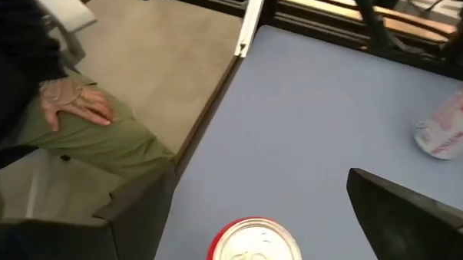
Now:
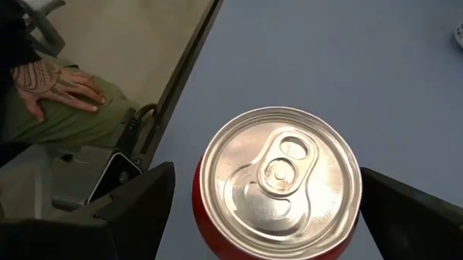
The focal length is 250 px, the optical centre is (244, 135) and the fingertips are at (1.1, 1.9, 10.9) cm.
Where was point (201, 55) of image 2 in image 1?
[216, 116]
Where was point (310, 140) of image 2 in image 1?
[279, 245]
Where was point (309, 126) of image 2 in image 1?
[281, 235]
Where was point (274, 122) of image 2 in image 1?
[260, 227]
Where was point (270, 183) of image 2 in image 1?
out of view
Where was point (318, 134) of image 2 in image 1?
[285, 242]
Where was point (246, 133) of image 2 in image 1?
[242, 236]
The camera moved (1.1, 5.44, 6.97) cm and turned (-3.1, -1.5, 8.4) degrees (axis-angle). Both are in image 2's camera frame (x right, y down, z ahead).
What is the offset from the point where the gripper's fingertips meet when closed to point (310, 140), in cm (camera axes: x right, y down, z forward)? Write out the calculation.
In image 1: (279, 245)
Lens distortion: small
Without the rotation = (279, 245) rotated by (3.1, 1.5, -8.4) degrees = (299, 223)
Disparity in y = 223 − 140 = 83 px
Pixels from centre = 223 − 135 = 88 px
Depth = (focal length × move down − pixels from centre × move ahead) ÷ disparity = (250 × 5.44 − 88 × 6.97) ÷ 83 = (1360 − 613.36) ÷ 83 = 746.64 ÷ 83 = 9.0 cm
Right of the camera = (x − centre x) × depth ÷ focal length = (310 − 244) × 9.0 ÷ 250 = 2.4 cm
Down from the camera = (y − centre y) × depth ÷ focal length = (140 − 135) × 9.0 ÷ 250 = 0.2 cm
From the fingertips = (right, down, depth) − fingertips = (2.4, 0.2, 9.0) − (1.1, 1.9, 10.9) = (1.3, -1.7, -1.9) cm
Is that point where the fingertips would close? no
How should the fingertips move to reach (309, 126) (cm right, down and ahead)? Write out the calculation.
In image 1: (281, 235)
Lens distortion: small
Without the rotation = (281, 235) rotated by (3.1, 1.5, -8.4) degrees = (300, 213)
Disparity in y = 213 − 126 = 87 px
Pixels from centre = 213 − 135 = 78 px
Depth = (focal length × move down − pixels from centre × move ahead) ÷ disparity = (250 × 5.44 − 78 × 6.97) ÷ 87 = (1360 − 543.66) ÷ 87 = 816.34 ÷ 87 = 9.4 cm
Right of the camera = (x − centre x) × depth ÷ focal length = (309 − 244) × 9.4 ÷ 250 = 2.4 cm
Down from the camera = (y − centre y) × depth ÷ focal length = (126 − 135) × 9.4 ÷ 250 = -0.3 cm
From the fingertips = (right, down, depth) − fingertips = (2.4, -0.3, 9.4) − (1.1, 1.9, 10.9) = (1.3, -2.2, -1.5) cm
Is that point where the fingertips would close? no
